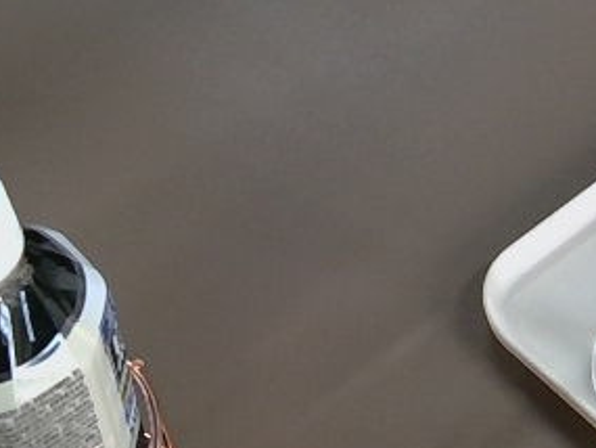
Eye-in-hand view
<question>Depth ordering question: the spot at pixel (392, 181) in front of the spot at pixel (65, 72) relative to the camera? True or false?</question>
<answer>true</answer>
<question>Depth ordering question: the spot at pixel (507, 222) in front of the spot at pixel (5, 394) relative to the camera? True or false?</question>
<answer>false</answer>
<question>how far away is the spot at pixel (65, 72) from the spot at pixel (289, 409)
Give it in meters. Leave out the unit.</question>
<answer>0.256</answer>
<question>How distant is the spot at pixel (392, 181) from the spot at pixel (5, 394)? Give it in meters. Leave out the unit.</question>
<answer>0.285</answer>
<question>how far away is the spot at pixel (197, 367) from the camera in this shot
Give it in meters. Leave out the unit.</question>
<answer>0.430</answer>
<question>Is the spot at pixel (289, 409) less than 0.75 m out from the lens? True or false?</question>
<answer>true</answer>
